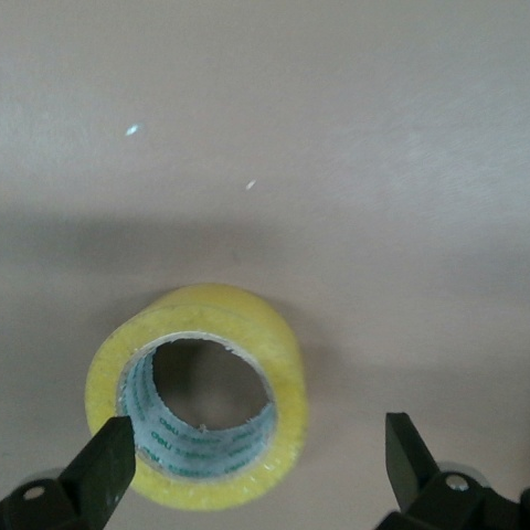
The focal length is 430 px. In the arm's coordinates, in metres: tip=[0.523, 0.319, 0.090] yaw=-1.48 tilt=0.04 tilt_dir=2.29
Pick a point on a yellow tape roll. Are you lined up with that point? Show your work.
Yellow tape roll: at (191, 468)
Where the gripper would land: (266, 390)
Offset right in the image ≈ -0.038 m
Offset up in the image ≈ -0.046 m
Image right, in the arm's axes = (cos(yaw), sin(yaw)) = (cos(-1.48), sin(-1.48)) = (0.091, -0.996)
Image up, in the arm's axes = (-sin(yaw), cos(yaw)) = (0.996, 0.091)
Move = offset right × image right + offset up × image up = -0.038 × (0.091, -0.996) + (-0.046) × (0.996, 0.091) = (-0.049, 0.034) m
Target = tip + move = (0.523, 0.319) + (-0.049, 0.034) = (0.474, 0.353) m
Distance to move = √((-0.049)² + 0.034²) = 0.060 m
Lined up (within 0.02 m)? 0.060 ≥ 0.02, so no
